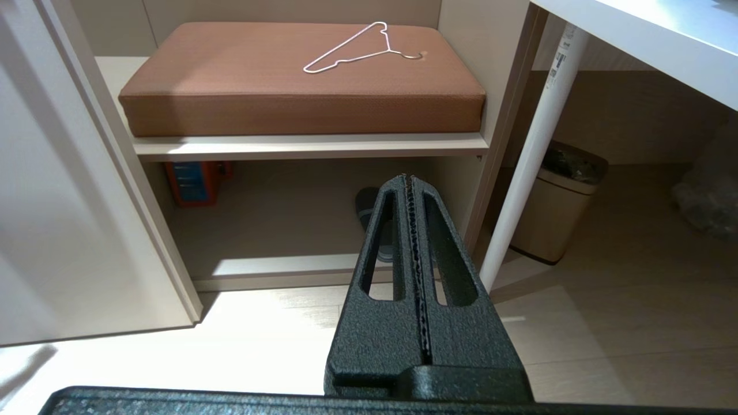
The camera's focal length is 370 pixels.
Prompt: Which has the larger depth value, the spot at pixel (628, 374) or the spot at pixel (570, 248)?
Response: The farther one is the spot at pixel (570, 248).

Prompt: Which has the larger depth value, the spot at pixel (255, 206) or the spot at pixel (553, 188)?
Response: The farther one is the spot at pixel (255, 206).

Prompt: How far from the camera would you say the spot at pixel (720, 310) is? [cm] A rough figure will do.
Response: Close to 98 centimeters.

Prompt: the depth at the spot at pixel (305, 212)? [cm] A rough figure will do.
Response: About 110 centimeters from the camera.

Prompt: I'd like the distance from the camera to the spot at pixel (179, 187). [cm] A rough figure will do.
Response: Depth: 104 centimeters.

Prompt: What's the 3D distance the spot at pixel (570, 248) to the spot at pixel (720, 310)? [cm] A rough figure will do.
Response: It's about 39 centimeters.

